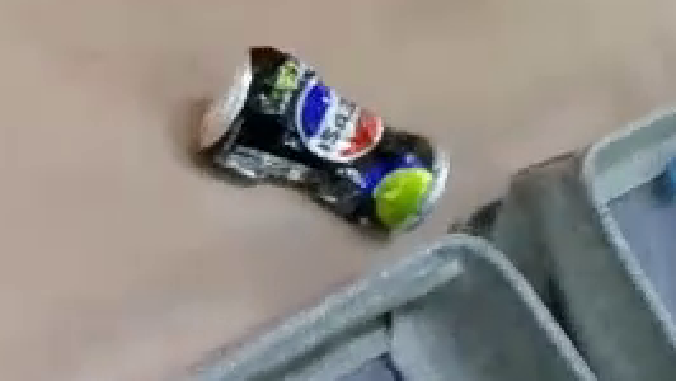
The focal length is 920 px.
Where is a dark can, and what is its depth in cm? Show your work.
Location: (321, 140)
Endpoints: (223, 95), (421, 219)
Size in the image = sqrt((421 - 223)^2 + (219 - 95)^2) = 234 px
Actual size: about 12.5 cm
Distance from the camera = focal length * actual size / size in the image = 920 * 12.5 / 234 = 49.1 cm
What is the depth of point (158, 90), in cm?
48.7
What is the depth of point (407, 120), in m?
0.58
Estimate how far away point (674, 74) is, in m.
0.78
